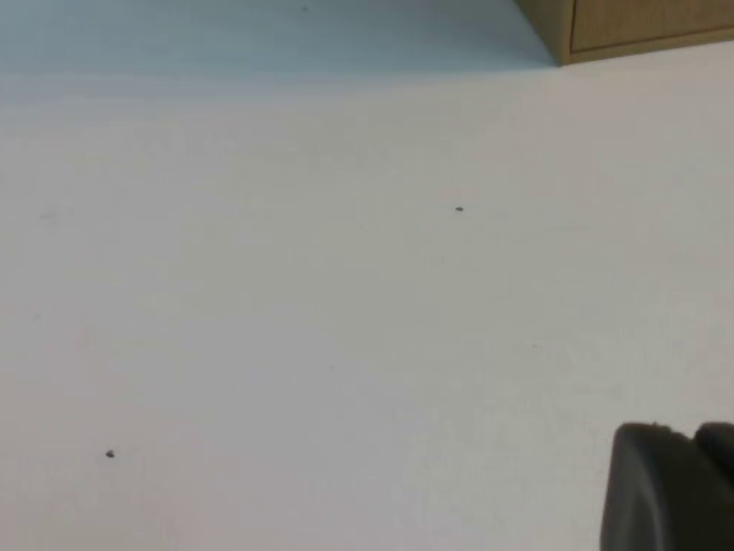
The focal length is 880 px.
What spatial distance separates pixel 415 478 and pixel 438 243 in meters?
0.11

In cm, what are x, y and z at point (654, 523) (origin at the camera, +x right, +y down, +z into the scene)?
(2.9, 2.5, 9.1)

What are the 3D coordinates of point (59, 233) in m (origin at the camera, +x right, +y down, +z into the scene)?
(-0.126, -0.017, 0.361)

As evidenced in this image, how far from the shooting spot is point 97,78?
18.07 inches

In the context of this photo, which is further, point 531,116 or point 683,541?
point 531,116

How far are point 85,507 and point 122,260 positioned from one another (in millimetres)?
115

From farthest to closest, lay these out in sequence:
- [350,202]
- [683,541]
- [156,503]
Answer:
[350,202] > [156,503] > [683,541]

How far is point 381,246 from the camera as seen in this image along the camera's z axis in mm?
344

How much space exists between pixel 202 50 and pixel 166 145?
0.303ft

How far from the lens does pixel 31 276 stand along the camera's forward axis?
34.0 centimetres

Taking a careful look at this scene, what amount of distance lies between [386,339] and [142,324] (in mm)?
88

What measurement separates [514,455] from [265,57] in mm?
279

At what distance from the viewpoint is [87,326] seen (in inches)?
12.52

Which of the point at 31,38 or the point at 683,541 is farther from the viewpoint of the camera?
the point at 31,38

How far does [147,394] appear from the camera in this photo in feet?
0.95

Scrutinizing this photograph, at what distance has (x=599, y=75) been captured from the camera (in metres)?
0.43

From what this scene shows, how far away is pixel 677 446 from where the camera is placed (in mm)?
106

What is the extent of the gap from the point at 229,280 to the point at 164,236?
0.04 meters

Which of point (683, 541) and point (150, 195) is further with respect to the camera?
point (150, 195)

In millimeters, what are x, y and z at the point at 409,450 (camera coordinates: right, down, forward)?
(13, 53, 269)

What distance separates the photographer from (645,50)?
443 mm

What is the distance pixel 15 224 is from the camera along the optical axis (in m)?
0.37

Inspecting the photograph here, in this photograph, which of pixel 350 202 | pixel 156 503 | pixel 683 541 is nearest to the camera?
pixel 683 541
